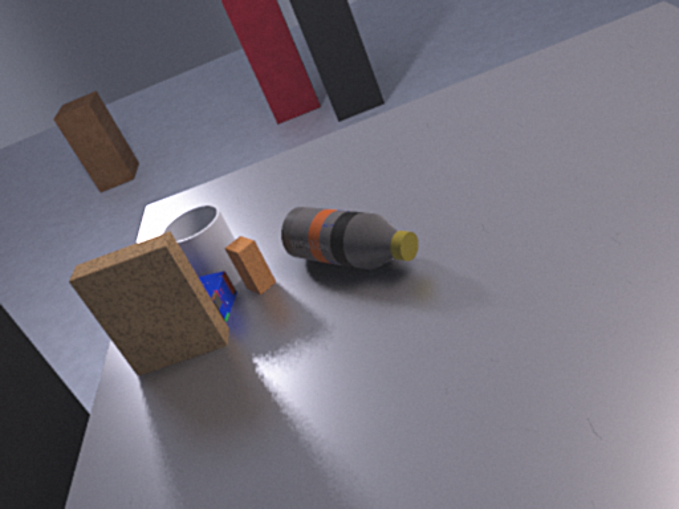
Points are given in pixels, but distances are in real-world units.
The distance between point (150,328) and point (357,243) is 22.9 centimeters.
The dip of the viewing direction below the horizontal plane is 32 deg.
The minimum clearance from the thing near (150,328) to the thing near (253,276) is 5.6 centimeters.
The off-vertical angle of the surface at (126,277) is 0 deg.
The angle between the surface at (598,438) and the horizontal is 0 deg.
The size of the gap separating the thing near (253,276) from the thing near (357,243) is 2.7 centimeters.
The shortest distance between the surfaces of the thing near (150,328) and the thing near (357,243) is 10.7 centimeters.
